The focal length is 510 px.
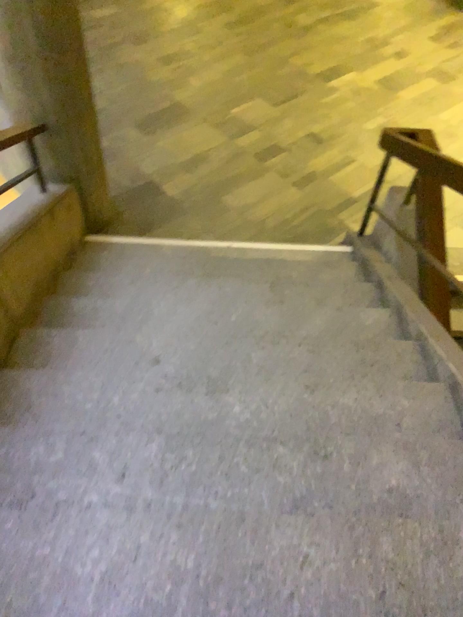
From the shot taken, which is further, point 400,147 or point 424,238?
point 400,147

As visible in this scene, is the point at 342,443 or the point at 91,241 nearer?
the point at 342,443

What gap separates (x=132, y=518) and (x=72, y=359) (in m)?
1.00

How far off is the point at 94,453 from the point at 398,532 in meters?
1.02

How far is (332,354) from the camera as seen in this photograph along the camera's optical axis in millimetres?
2453

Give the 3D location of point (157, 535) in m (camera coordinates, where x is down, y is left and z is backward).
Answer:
(0.66, 0.21, -1.45)

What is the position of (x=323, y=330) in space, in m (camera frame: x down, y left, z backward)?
(0.15, -0.48, -2.67)

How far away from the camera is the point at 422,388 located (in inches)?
86.8

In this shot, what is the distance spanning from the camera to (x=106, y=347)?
2459mm

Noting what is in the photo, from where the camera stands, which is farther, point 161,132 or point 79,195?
point 161,132

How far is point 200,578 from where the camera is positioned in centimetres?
136

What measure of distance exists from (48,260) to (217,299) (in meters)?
1.01

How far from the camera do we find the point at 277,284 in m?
3.20

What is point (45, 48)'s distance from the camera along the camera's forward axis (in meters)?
2.71

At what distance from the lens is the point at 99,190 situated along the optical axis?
3586 millimetres

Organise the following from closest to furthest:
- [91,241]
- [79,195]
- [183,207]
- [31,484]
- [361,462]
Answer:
[31,484] < [361,462] < [79,195] < [91,241] < [183,207]

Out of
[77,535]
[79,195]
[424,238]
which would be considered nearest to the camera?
[77,535]

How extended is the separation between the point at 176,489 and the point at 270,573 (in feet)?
1.37

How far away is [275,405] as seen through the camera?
208 centimetres

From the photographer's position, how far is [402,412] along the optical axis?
206cm

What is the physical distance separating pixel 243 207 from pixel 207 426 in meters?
2.60

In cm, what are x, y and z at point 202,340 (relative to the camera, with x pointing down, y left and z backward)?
(19, 14, -254)

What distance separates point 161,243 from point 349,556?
2720 millimetres
